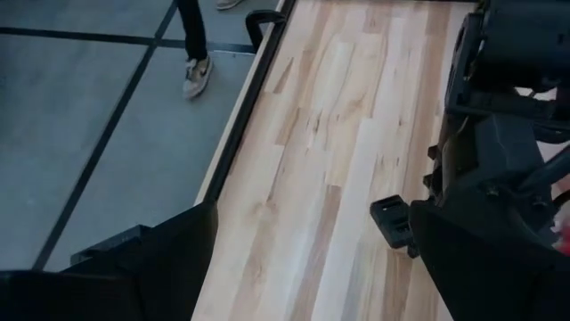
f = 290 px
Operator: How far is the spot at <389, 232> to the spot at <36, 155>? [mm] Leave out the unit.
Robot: 2331
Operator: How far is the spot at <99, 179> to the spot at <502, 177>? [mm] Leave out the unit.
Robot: 1942
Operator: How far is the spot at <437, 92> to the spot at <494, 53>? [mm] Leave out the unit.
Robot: 408
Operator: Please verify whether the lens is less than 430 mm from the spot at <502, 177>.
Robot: yes
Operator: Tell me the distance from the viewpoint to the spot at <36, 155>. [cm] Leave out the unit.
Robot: 185.1
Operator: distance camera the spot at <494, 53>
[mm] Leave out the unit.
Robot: 195
